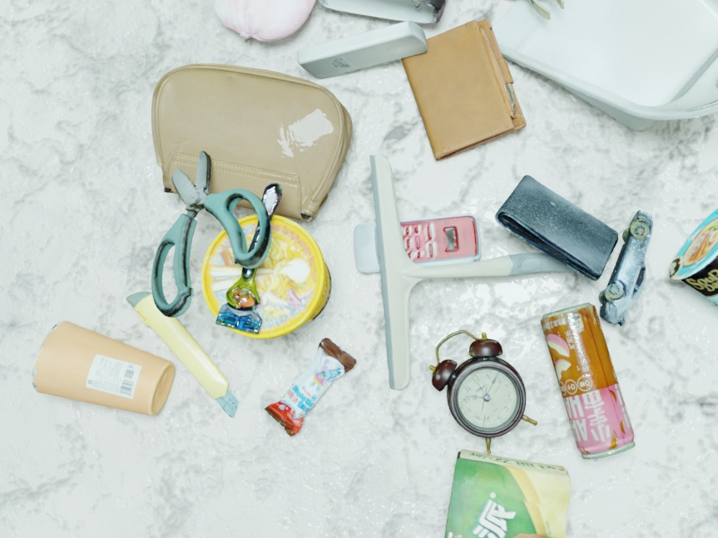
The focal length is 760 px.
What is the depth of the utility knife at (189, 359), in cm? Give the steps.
Opposite edges: (134, 293), (237, 406)
Actual size across the line of sight ≈ 16.5 cm
Size in the image = √((237 - 134)² + (406 - 293)²) = 153 px
Distance from the camera = focal length · actual size / size in the image = 760 · 16.5 / 153 = 82.0 cm
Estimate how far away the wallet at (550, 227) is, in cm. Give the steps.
Opposite edges: (508, 197), (608, 260)
Actual size across the line of sight ≈ 12.1 cm
Size in the image = √((608 - 508)² + (260 - 197)²) = 118 px
Distance from the camera = focal length · actual size / size in the image = 760 · 12.1 / 118 = 77.9 cm
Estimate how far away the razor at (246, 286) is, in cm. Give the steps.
Opposite edges: (280, 185), (232, 329)
Actual size across the line of sight ≈ 14.1 cm
Size in the image = √((280 - 232)² + (329 - 185)²) = 152 px
Distance from the camera = focal length · actual size / size in the image = 760 · 14.1 / 152 = 70.5 cm
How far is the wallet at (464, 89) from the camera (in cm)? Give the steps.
Opposite edges: (441, 33), (483, 143)
Actual size across the line of sight ≈ 12.8 cm
Size in the image = √((483 - 441)² + (143 - 33)²) = 118 px
Distance from the camera = focal length · actual size / size in the image = 760 · 12.8 / 118 = 82.4 cm
